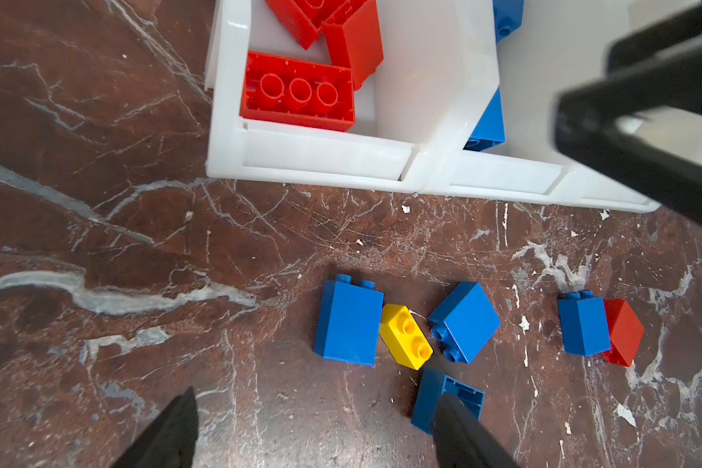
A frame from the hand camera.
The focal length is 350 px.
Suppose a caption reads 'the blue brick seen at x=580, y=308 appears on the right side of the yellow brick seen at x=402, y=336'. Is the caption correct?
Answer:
yes
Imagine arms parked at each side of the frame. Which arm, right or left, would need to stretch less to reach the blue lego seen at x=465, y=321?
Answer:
right
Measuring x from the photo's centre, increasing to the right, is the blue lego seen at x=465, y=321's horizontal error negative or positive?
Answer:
positive
